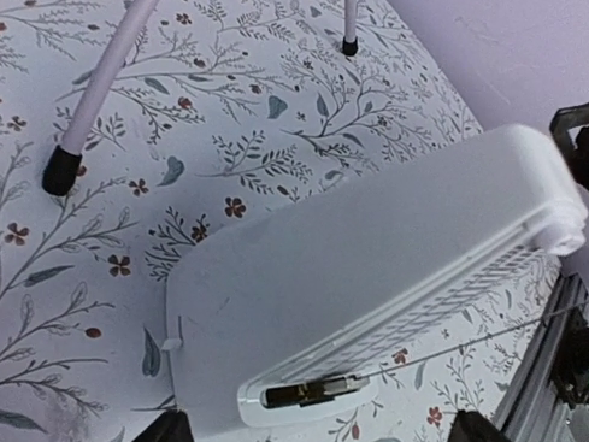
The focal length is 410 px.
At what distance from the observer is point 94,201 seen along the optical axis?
0.226m

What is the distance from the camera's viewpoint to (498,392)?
13.89 inches

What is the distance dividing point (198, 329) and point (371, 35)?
0.526m

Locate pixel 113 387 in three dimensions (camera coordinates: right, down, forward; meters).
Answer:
(-0.094, 0.085, 0.186)

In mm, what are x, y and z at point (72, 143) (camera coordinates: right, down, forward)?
(-121, -42, 200)

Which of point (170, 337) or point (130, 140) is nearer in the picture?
point (170, 337)

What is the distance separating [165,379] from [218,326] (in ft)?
0.207

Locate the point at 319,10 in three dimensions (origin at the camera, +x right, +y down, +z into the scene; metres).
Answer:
(0.031, -0.287, 0.510)

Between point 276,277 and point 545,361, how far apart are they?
0.457m

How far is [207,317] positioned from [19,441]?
116mm

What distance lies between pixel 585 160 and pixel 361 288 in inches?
9.02

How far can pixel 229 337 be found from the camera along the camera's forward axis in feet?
0.535

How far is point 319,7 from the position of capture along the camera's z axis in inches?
20.25

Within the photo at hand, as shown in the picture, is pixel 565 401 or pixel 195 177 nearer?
pixel 195 177

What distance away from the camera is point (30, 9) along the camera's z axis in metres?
0.253

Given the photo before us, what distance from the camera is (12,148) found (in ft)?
0.681

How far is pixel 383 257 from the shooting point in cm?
11.5

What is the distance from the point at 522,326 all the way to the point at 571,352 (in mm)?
128

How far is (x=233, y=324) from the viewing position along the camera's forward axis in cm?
16.3

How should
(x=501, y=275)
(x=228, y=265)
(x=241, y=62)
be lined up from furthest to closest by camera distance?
(x=241, y=62)
(x=228, y=265)
(x=501, y=275)

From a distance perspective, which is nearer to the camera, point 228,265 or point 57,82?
point 228,265

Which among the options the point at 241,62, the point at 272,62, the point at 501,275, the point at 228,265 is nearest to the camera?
the point at 501,275

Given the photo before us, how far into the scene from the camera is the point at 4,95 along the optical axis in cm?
21.6
